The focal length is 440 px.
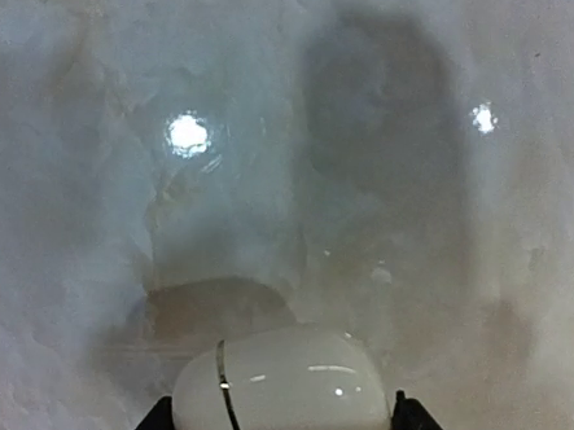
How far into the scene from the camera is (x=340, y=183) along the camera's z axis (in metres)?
0.11

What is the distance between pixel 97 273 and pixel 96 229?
1.3 cm

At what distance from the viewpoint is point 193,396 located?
7.7cm

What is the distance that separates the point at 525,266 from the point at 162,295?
0.11 metres

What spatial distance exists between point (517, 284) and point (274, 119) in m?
0.09

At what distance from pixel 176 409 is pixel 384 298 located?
0.06m

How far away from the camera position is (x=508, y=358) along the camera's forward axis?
0.412 feet

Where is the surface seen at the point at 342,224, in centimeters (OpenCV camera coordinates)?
(1.4, 0.3, 11.4)

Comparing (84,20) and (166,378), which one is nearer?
(84,20)

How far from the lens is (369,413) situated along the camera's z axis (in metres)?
0.08

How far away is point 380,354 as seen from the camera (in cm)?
12.3

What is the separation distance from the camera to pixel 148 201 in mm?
111

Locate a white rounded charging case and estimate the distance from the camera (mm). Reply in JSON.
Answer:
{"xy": [285, 415], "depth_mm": 74}

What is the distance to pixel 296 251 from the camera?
11.5cm

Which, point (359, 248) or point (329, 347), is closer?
point (329, 347)

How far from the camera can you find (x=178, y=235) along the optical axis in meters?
0.11

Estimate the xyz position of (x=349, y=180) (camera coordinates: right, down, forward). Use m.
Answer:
(0.016, -0.009, 0.112)
